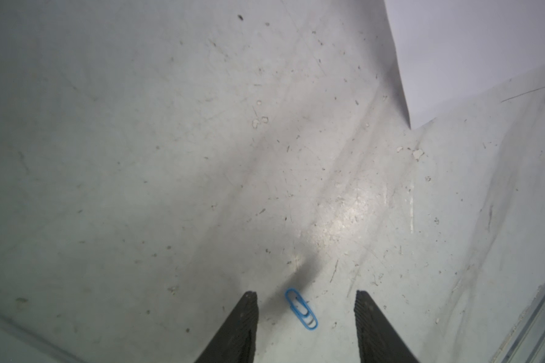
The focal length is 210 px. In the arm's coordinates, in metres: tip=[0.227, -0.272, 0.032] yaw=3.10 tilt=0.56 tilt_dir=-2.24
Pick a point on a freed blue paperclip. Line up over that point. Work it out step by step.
Freed blue paperclip: pixel (301, 309)
Going straight down, the gripper lands at: (291, 283)
Offset right in the picture: about 0.007 m
Offset up in the picture: about -0.015 m
Picture right, in the arm's axes = (cos(yaw), sin(yaw)) = (cos(3.10), sin(3.10)) = (-0.999, 0.042)
Picture up, in the arm's axes = (-sin(yaw), cos(yaw)) = (-0.042, -0.999)
Move = offset right * picture right + offset up * picture up = 0.007 * (-0.999, 0.042) + (-0.015) * (-0.042, -0.999) = (-0.006, 0.015) m
Goal = tip + move = (0.227, -0.272) + (-0.006, 0.015) = (0.221, -0.257) m
Distance to move = sqrt((-0.006)^2 + 0.015^2) = 0.016 m
Lined up to begin with (within 0.02 m)? 0.016 < 0.02, so yes
